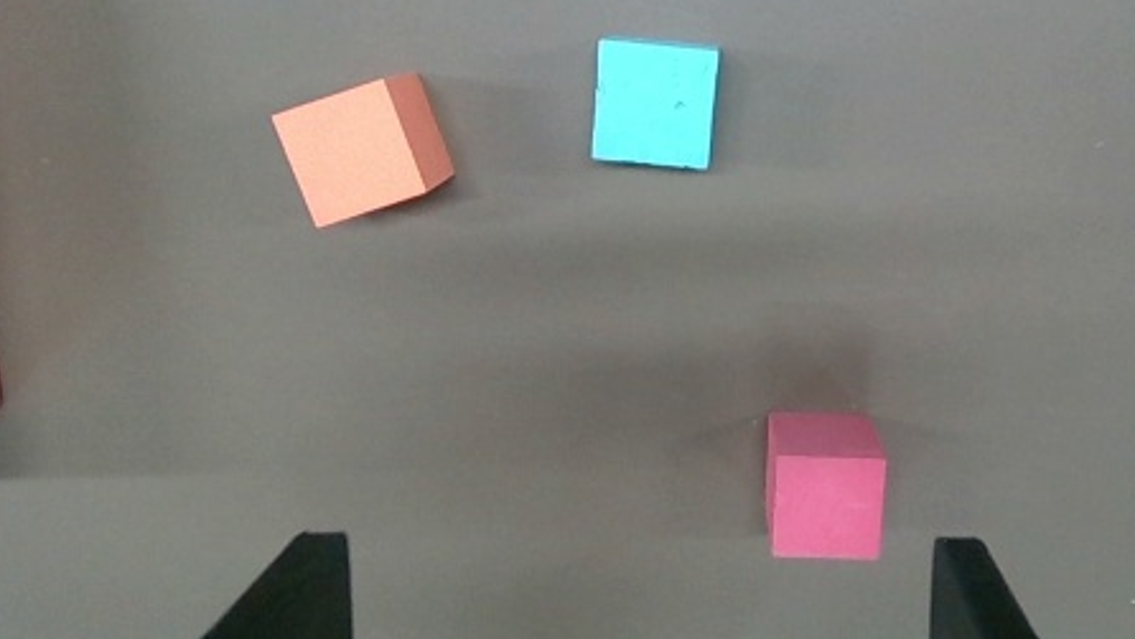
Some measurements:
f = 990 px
- Planning a pinch grasp: is the pink block @ 828,456 narrower than the 3cm finger gap? Yes or no?
- no
- i need the depth for the pink block @ 828,456
- 52.0cm
- Tell me how far it is between the orange block @ 362,148 and the pink block @ 828,456.
- 28.5cm
